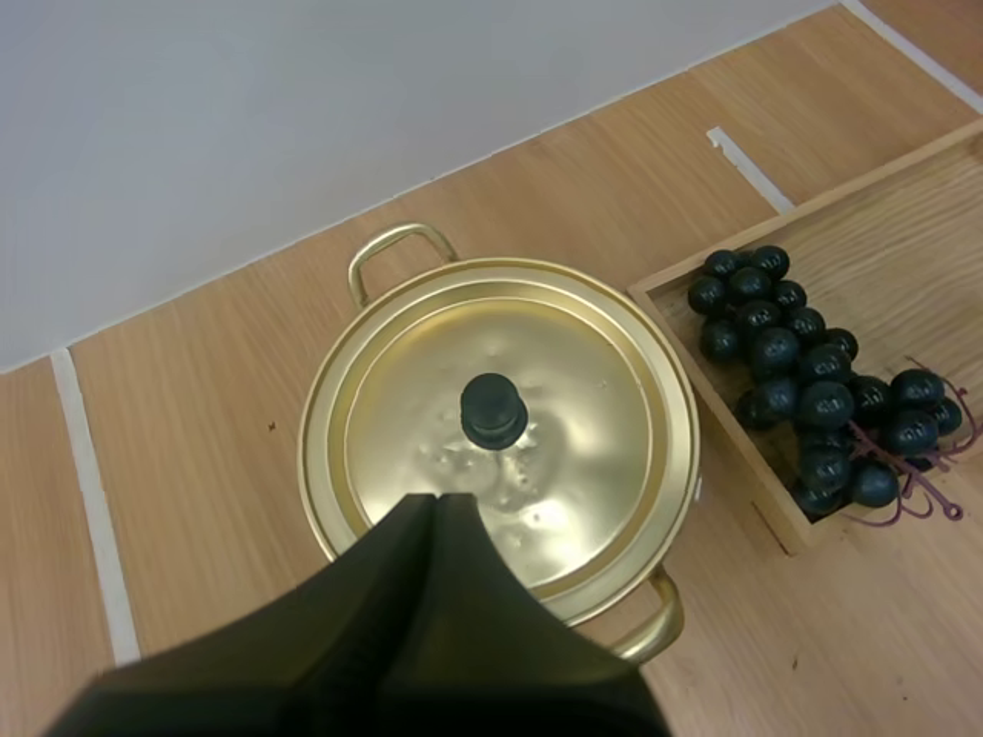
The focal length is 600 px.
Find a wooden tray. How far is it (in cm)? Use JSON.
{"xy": [885, 249], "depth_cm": 35.1}
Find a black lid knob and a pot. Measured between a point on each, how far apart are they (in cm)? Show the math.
Black lid knob: pixel (493, 410), depth ≈ 23.1 cm
Pot: pixel (555, 452), depth ≈ 24.9 cm
Difference in the image plane ≈ 3.1 cm
Depth difference = 24.9 - 23.1 = 1.8 cm
Total distance = √(difference in the image plane² + depth difference²) = √(3.1² + 1.8²) = 3.6 cm
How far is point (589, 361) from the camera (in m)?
0.27
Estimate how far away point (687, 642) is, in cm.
28.2
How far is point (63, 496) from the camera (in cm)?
33.3
